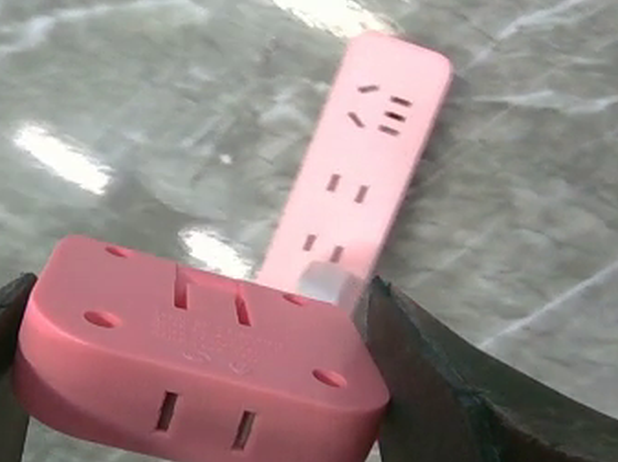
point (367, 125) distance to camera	30.6 cm.
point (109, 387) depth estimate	10.7 cm.
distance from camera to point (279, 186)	34.3 cm.
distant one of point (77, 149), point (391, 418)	Point (77, 149).
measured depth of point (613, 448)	7.2 cm.
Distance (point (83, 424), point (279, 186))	24.2 cm.
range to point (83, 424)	10.8 cm.
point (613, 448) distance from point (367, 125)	24.2 cm.
